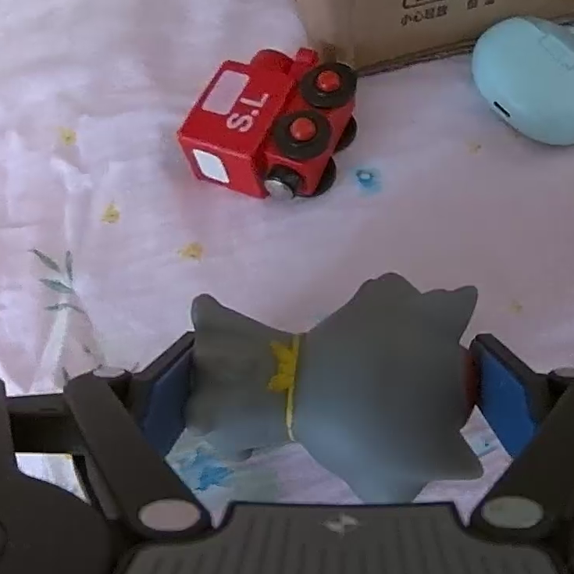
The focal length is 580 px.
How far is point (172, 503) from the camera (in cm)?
6.2
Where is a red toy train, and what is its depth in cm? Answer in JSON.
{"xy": [267, 127], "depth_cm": 18.2}
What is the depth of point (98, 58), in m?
0.226
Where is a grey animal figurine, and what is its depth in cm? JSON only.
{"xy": [371, 391], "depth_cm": 12.5}
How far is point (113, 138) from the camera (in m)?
0.208
